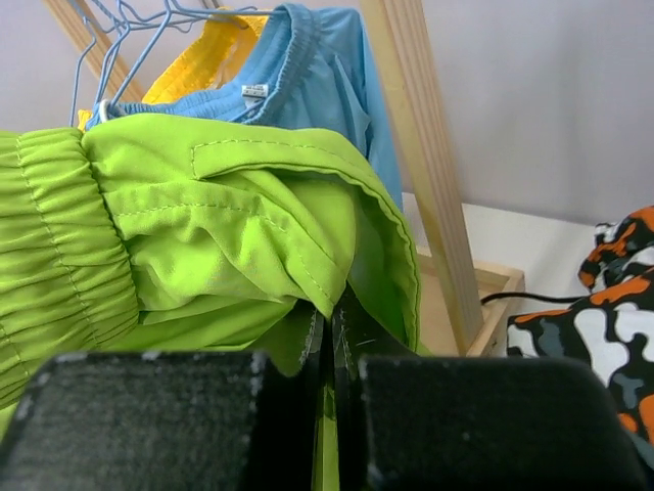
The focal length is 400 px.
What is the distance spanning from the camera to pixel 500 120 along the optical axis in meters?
0.581

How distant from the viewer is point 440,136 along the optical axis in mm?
336

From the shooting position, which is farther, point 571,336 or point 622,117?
point 622,117

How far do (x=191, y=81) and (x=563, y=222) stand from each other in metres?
0.617

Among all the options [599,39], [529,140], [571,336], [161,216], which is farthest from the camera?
[529,140]

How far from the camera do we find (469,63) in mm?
552

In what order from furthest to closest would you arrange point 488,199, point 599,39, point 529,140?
point 488,199
point 529,140
point 599,39

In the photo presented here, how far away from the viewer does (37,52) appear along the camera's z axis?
65.1cm

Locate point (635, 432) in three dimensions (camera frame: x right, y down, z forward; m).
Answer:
(0.189, 0.114, 0.252)

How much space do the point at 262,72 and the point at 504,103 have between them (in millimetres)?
341

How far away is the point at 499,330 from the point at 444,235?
0.211 m

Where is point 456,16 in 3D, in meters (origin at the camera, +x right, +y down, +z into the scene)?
(0.160, -0.305, 0.521)

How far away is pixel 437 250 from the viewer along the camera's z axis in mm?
396

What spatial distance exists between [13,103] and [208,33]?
0.383 m

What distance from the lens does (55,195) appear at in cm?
13.8

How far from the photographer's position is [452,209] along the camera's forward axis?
0.378 metres

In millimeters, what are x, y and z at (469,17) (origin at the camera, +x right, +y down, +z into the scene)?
(174, -299, 511)

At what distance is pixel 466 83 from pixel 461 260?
0.981 feet

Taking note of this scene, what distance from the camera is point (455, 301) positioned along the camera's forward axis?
17.42 inches

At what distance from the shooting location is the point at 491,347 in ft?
1.657

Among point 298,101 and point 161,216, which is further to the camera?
point 298,101

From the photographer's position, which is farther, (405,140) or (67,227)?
(405,140)

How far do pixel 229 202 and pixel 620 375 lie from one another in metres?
0.278
